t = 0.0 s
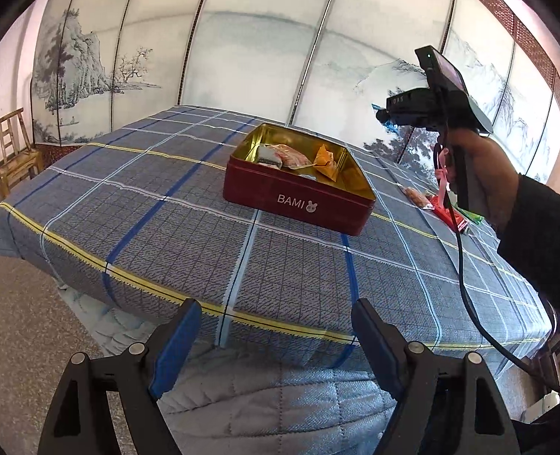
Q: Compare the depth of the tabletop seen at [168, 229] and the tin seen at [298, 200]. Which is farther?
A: The tin, I'd say.
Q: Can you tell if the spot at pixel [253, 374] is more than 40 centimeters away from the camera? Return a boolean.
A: False
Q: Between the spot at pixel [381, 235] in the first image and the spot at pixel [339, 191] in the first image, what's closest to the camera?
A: The spot at pixel [339, 191] in the first image is nearer the lens.
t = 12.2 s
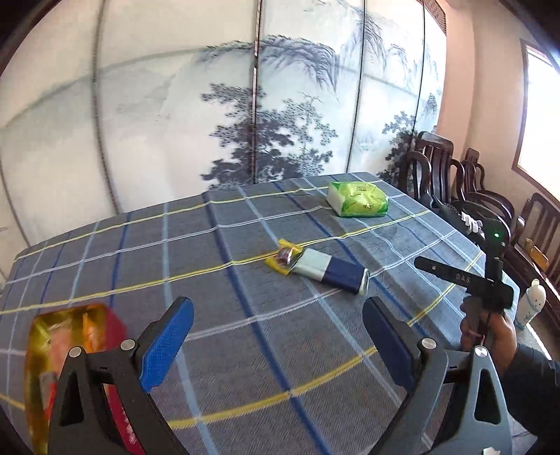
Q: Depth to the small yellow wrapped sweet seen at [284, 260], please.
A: Estimated at 34.3 centimeters.
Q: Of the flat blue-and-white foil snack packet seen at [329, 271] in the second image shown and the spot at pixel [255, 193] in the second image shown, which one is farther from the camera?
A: The more distant is the spot at pixel [255, 193] in the second image shown.
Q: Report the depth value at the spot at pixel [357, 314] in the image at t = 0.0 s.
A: I'd estimate 10.0 centimeters.
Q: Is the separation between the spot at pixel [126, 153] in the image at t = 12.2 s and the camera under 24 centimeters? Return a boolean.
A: False
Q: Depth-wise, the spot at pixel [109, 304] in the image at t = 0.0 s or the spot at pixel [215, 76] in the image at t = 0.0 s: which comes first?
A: Going with the spot at pixel [109, 304] in the image at t = 0.0 s.
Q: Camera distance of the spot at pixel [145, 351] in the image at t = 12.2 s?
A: Estimated at 5.9 centimeters.
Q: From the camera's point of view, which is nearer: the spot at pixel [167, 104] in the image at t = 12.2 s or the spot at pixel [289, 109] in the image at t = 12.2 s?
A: Pretty sure it's the spot at pixel [167, 104] in the image at t = 12.2 s.
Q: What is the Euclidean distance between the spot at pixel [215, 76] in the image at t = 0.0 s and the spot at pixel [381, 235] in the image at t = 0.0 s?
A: I'd say 88.2 centimeters.
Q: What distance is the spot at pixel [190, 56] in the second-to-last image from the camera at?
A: Maybe 70.3 centimeters.
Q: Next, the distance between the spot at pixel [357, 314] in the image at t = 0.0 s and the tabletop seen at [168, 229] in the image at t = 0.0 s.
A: approx 17.5 centimeters
